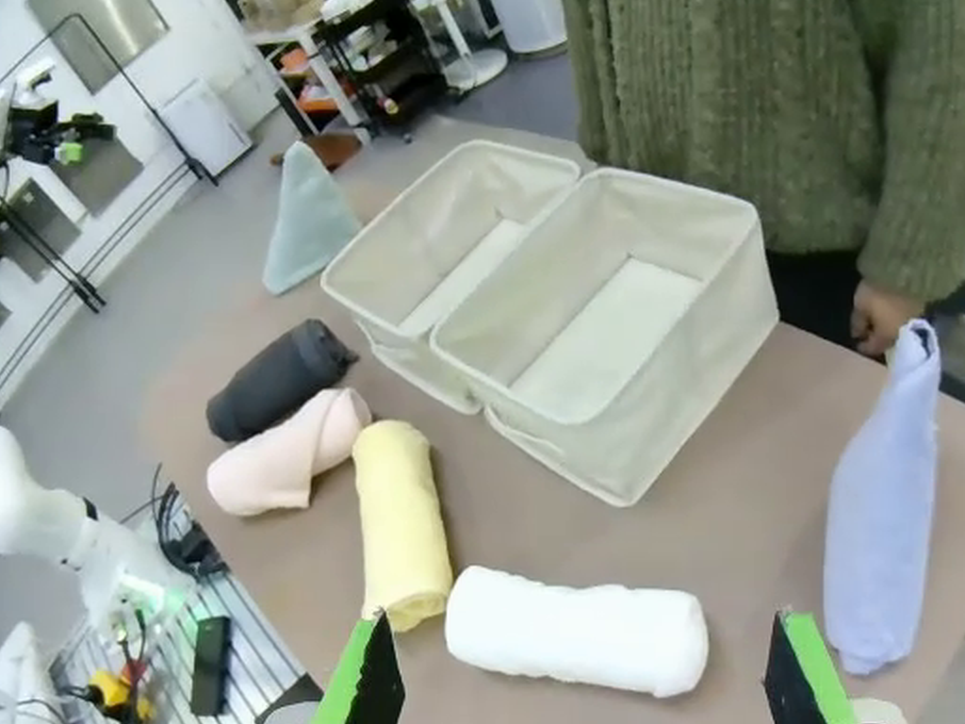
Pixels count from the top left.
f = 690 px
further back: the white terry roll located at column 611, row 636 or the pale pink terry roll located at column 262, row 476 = The pale pink terry roll
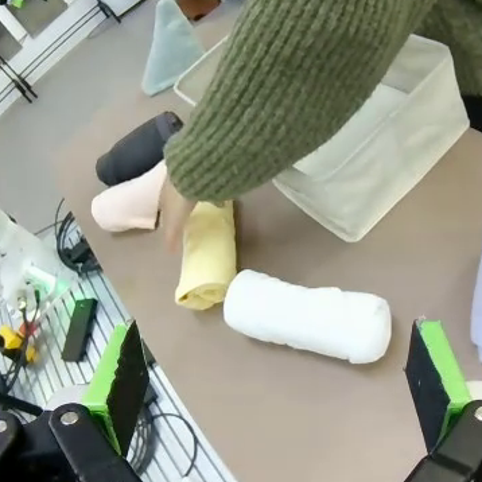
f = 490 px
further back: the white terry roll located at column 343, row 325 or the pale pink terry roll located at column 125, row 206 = The pale pink terry roll
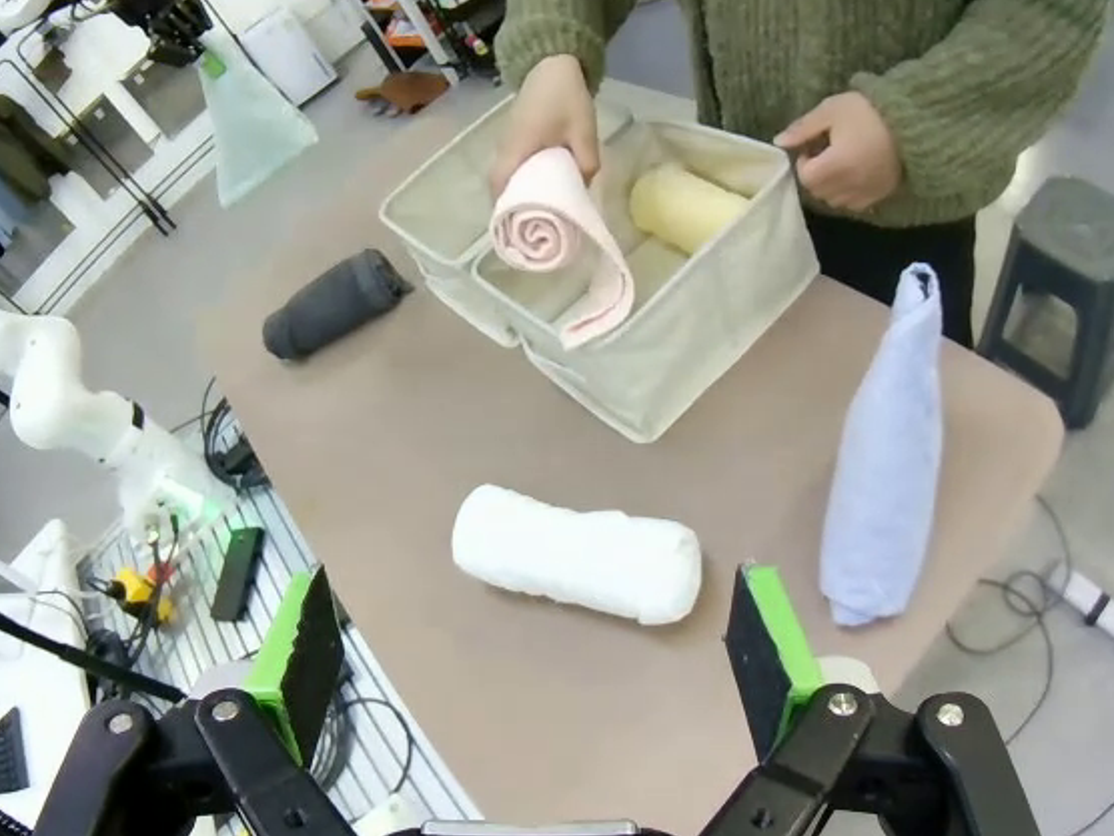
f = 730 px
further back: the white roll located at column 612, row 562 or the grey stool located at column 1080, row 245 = The grey stool
